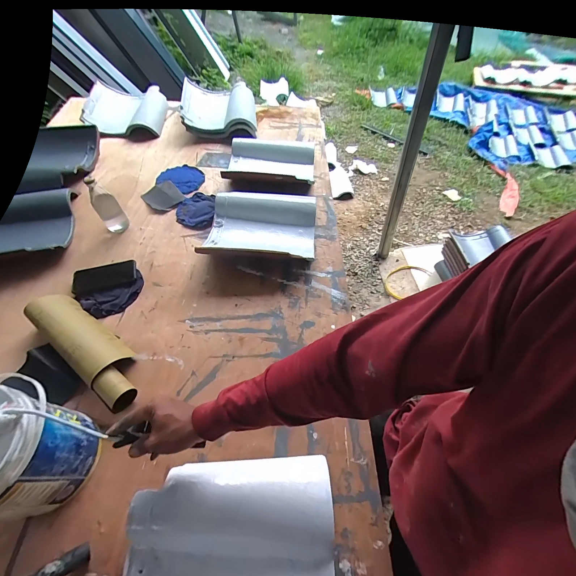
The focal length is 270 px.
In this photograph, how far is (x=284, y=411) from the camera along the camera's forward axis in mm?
376

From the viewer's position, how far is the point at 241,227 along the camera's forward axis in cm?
85.4

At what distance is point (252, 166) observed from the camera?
1060 mm

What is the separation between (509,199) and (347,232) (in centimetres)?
133.8

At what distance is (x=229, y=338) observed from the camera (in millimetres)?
661

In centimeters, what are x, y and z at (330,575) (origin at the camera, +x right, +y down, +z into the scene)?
(6.4, 43.5, 41.4)

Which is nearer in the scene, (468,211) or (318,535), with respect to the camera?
(318,535)

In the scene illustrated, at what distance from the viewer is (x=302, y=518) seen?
0.442 metres

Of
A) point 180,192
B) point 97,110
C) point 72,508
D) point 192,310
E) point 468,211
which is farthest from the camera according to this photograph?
point 468,211

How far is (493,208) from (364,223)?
0.986m

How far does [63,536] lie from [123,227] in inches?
29.23

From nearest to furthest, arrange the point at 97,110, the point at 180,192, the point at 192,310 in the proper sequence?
the point at 192,310 < the point at 180,192 < the point at 97,110

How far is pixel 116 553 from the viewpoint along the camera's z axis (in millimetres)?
451

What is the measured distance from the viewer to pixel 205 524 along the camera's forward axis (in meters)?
0.437

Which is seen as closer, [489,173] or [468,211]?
[468,211]

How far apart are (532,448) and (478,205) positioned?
7.680 feet

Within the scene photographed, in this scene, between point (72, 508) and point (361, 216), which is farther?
point (361, 216)

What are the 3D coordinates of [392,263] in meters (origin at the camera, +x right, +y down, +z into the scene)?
(0.667, -0.153, 1.741)

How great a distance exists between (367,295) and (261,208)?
0.990 m

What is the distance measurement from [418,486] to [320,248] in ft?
1.957

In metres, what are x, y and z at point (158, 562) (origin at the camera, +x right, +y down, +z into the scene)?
(-0.199, 0.422, 0.420)

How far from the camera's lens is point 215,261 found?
0.765m

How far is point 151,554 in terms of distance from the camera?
1.393ft
